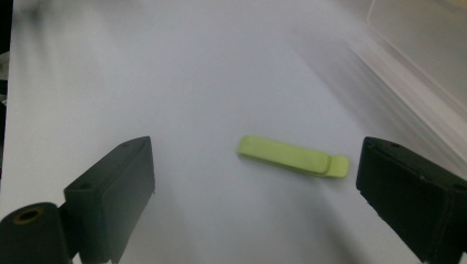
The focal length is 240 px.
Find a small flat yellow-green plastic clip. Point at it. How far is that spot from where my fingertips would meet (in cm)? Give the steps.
Where the fingertips would meet: at (251, 150), depth ≈ 11.2 cm
Small flat yellow-green plastic clip: at (293, 155), depth ≈ 14.5 cm
Ahead = object depth - fingertip depth = 14.5 - 11.2 = 3.3 cm
Right of the fingertips ≈ 2.8 cm
Down from the fingertips ≈ 0.6 cm
Straight-line distance = sqrt(ahead^2 + right^2 + down^2) = sqrt(3.3^2 + 2.8^2 + 0.6^2) = 4.4 cm
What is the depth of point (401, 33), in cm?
18.0
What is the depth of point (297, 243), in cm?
13.2
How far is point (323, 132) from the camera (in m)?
0.157
